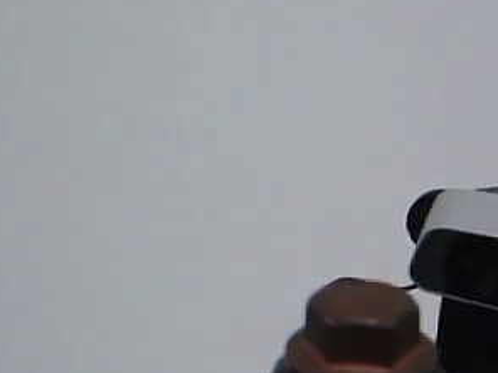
Depth to the coppery bolt, please. Report lengths in cm. Round it. Write numbers in words.
eleven centimetres
